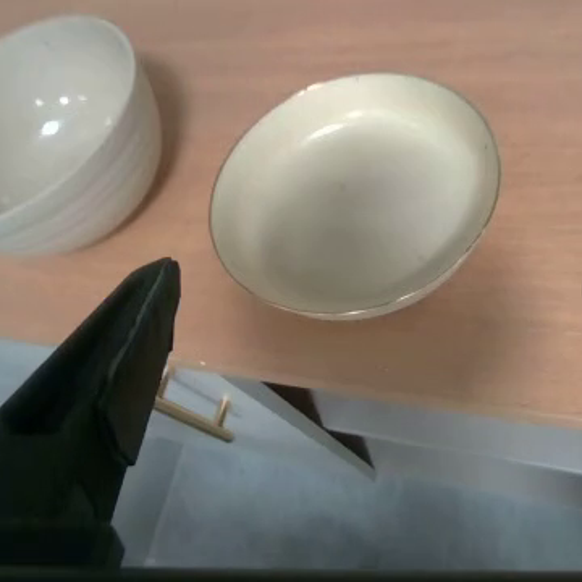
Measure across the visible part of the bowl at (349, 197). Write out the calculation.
Physical size: about 15.6 cm
Edge pixels: (212, 197), (495, 197)
Apparent size = 495 - 212 = 283 px
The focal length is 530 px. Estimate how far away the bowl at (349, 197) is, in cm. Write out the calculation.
Depth = focal length * physical size / apparent size = 530 * 15.6 / 283 = 29.2 cm
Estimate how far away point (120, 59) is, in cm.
33.3
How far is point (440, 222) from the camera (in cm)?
29.1
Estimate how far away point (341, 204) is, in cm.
31.3
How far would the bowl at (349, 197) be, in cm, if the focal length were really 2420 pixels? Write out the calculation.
Depth = focal length * physical size / apparent size = 2420 * 15.6 / 283 = 133.4 cm
